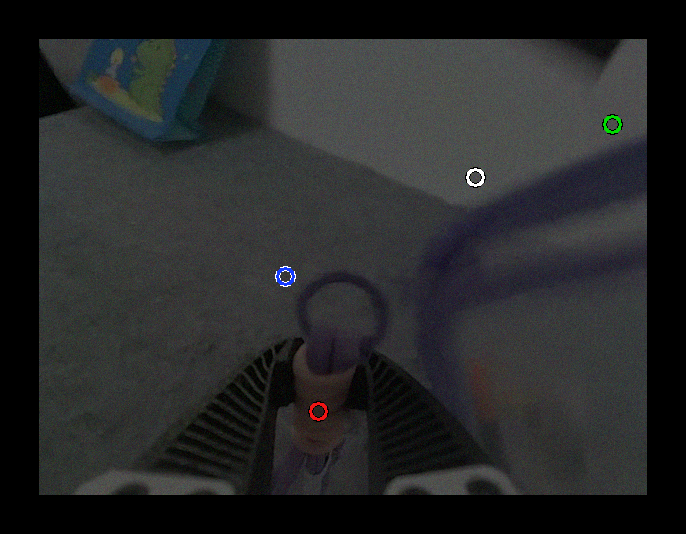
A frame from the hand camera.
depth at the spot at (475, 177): 483 millimetres
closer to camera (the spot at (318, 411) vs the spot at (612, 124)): The spot at (318, 411)
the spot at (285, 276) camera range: 377 millimetres
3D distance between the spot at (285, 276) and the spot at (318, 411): 265 millimetres
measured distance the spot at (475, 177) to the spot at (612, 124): 139 millimetres
